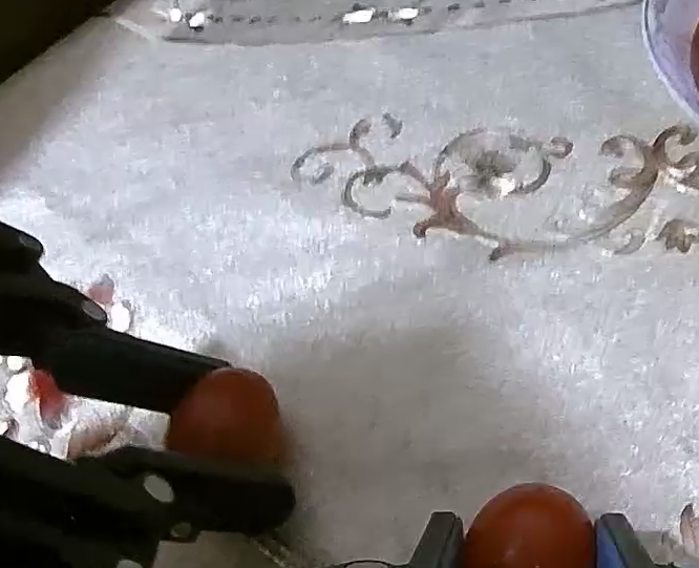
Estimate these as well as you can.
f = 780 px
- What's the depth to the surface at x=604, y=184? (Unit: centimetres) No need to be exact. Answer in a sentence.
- The camera is separated from the surface at x=604, y=184 by 22cm.
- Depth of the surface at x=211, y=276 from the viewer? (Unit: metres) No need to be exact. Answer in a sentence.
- The surface at x=211, y=276 lies at roughly 0.25m from the camera.
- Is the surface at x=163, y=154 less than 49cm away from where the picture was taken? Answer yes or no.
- Yes.
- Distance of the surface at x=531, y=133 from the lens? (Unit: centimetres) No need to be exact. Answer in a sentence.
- The range from the camera to the surface at x=531, y=133 is 24cm.
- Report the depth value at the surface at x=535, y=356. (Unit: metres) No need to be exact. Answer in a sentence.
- The surface at x=535, y=356 is at a depth of 0.20m.
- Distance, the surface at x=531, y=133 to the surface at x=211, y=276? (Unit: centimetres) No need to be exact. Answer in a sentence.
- The actual distance between the surface at x=531, y=133 and the surface at x=211, y=276 is close to 11cm.
